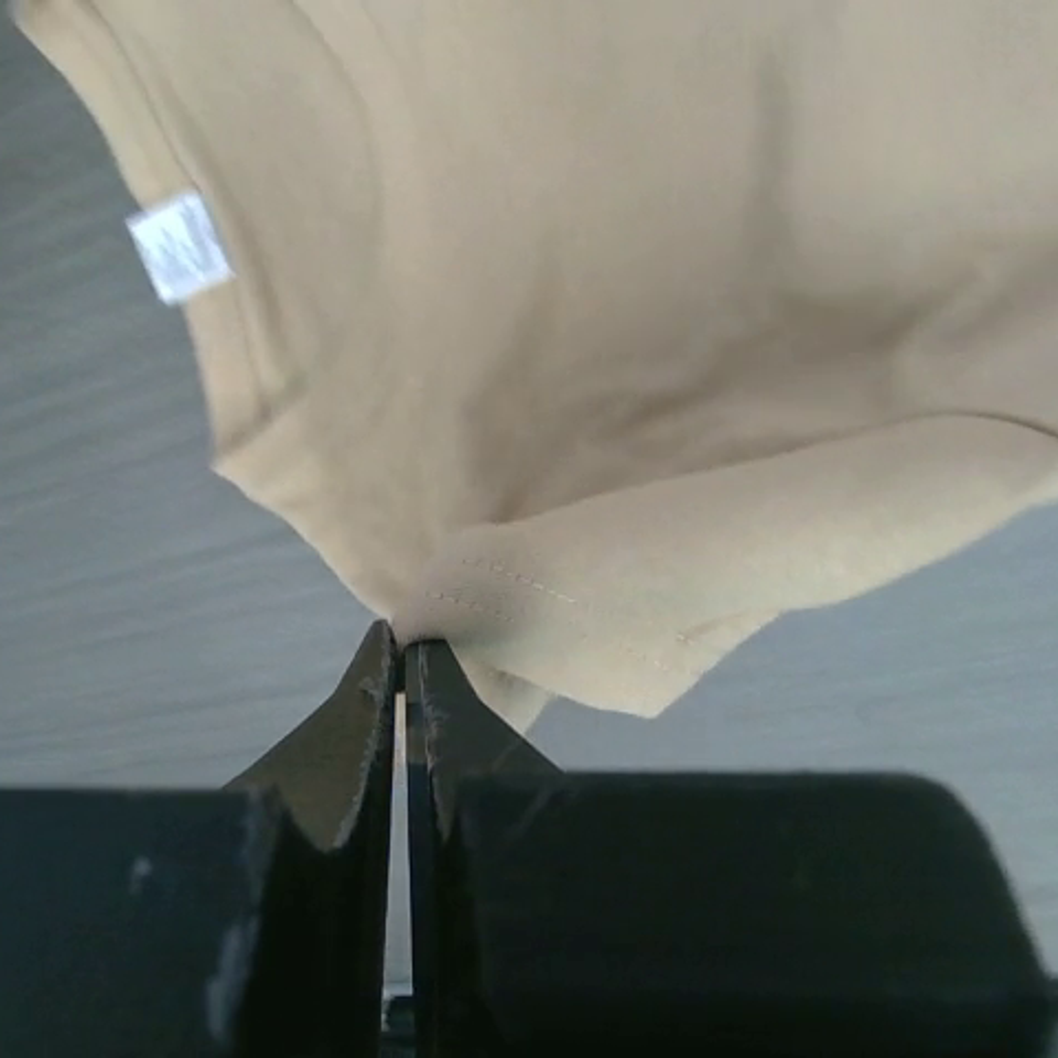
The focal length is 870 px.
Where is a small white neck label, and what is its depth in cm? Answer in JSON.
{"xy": [177, 243], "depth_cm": 31.4}
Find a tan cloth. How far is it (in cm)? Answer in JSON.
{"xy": [649, 325], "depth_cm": 27.8}
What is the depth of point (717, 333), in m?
0.272
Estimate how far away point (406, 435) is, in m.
0.315
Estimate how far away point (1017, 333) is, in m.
0.240
